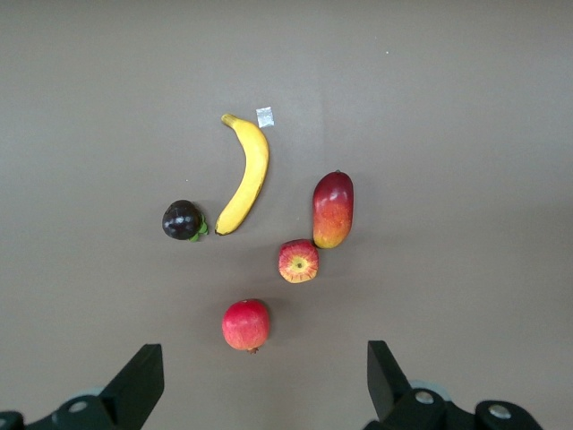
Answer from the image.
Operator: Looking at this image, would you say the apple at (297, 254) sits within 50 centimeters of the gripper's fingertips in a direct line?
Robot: yes
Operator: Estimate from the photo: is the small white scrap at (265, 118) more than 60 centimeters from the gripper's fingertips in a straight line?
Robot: no
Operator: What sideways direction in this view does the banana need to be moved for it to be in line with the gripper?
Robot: right
